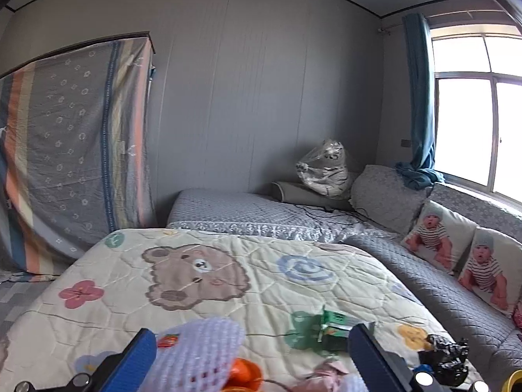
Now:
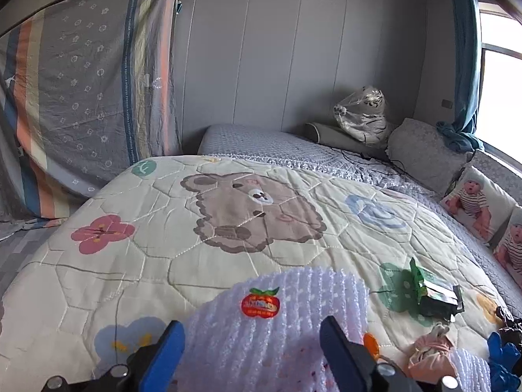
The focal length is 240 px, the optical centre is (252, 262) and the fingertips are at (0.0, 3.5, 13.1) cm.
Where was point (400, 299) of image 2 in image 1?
[305, 339]
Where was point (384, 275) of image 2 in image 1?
[293, 321]
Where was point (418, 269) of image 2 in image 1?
[327, 313]
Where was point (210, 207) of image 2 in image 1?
[160, 275]
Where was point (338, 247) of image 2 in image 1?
[256, 303]
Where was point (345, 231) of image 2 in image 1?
[268, 288]
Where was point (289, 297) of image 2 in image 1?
[186, 337]
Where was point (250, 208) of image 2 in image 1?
[190, 275]
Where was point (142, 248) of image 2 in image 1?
[108, 306]
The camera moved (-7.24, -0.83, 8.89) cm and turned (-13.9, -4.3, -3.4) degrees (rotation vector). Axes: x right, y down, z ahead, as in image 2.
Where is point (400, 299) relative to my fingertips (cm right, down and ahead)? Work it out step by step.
In image 1: (305, 339)
Lens distortion: too large to triangulate
Estimated depth ≈ 22.5 cm
Right of the camera ≈ 16.2 cm
Down from the camera ≈ 4.0 cm
Offset = (right, down, depth) − fingertips = (16.2, 4.0, 22.5) − (0.0, 3.5, 13.1) = (16.2, 0.5, 9.4) cm
Between the fingers? no
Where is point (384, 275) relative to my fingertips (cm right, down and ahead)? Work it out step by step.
In image 1: (293, 321)
Lens distortion: too large to triangulate
Estimated depth ≈ 25.0 cm
Right of the camera ≈ 15.4 cm
Down from the camera ≈ 1.5 cm
Offset = (right, down, depth) − fingertips = (15.4, 1.5, 25.0) − (0.0, 3.5, 13.1) = (15.4, -2.0, 11.9) cm
Between the fingers? no
